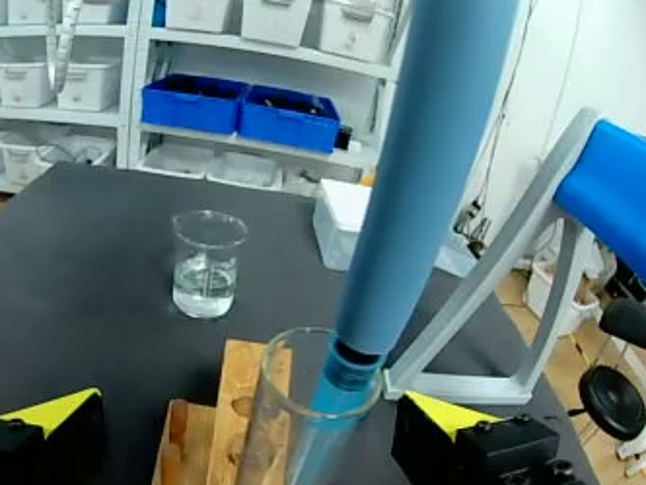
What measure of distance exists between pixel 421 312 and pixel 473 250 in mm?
2287

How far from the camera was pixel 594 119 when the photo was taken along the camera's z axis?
0.740ft

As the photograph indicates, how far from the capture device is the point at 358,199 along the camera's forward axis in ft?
1.748

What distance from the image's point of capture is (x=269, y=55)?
6.702ft

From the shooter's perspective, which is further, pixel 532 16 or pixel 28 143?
pixel 532 16

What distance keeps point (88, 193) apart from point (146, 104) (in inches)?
47.23

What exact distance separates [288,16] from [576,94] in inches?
81.41

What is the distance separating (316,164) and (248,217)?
1666 mm

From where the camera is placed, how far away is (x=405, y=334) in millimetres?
423

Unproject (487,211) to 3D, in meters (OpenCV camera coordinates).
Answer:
(1.125, -0.212, 2.635)

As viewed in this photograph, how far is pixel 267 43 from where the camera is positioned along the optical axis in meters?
1.500

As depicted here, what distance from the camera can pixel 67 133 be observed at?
182.2 centimetres

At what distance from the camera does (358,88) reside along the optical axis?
7.129 feet

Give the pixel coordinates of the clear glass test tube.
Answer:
[275,470]

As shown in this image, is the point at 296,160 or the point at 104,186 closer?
the point at 104,186

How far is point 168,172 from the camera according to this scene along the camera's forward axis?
178.9 cm

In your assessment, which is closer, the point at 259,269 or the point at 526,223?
the point at 526,223

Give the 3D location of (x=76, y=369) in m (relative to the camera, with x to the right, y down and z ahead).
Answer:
(-0.189, 0.100, 0.268)
